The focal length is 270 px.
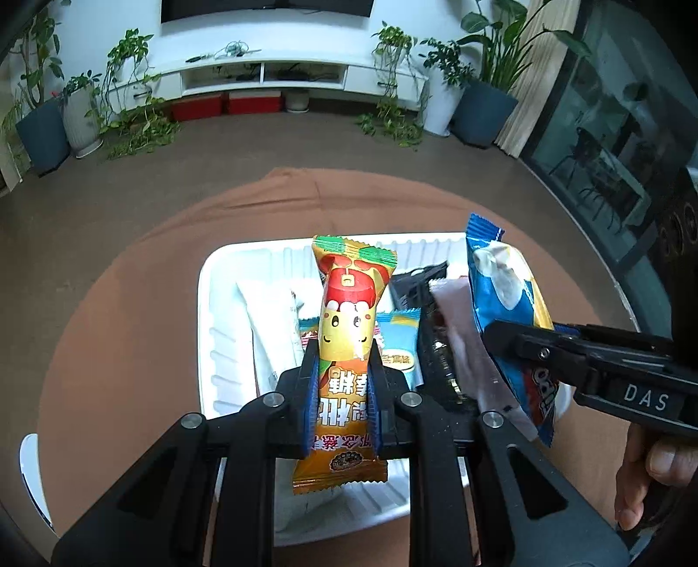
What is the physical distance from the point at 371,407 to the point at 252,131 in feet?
5.186

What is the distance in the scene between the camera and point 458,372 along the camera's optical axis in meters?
0.152

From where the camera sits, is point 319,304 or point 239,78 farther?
point 239,78

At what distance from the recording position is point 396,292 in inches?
8.16

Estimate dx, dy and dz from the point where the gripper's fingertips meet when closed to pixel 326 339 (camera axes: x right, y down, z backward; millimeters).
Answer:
(-5, -13, 33)

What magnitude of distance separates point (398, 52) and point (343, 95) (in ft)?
1.885

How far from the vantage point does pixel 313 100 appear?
1.601 m

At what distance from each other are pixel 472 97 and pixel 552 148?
1.073 metres

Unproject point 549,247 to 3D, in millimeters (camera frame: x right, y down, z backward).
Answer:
(1217, -187, -1222)

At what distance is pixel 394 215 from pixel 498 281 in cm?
18.6

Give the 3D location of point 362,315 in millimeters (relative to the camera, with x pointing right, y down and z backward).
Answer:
(8, 14, -102)

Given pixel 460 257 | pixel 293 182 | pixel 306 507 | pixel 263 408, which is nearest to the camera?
pixel 263 408

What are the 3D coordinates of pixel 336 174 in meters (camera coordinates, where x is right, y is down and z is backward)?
(-0.005, -0.129, -0.315)

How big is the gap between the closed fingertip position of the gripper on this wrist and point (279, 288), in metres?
0.073

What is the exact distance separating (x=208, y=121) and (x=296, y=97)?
1.899 ft

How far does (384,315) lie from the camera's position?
0.576ft

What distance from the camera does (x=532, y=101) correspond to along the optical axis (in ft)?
4.695

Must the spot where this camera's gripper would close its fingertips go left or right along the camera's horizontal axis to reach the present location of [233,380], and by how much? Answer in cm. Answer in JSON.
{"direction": "left", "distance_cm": 6.7}

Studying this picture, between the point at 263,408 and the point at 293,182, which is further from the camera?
the point at 293,182

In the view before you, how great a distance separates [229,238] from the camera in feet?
0.767

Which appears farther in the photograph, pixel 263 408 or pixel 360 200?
pixel 360 200

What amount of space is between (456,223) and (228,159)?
115.8 centimetres

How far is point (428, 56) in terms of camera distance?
1.283m

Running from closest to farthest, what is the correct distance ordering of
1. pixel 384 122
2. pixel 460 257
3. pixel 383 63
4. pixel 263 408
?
pixel 263 408
pixel 460 257
pixel 383 63
pixel 384 122

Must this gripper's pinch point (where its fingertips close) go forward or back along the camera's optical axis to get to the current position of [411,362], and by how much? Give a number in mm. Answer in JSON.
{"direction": "forward", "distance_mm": 29}

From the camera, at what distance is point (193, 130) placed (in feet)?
4.102

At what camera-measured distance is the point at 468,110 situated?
1.533 meters
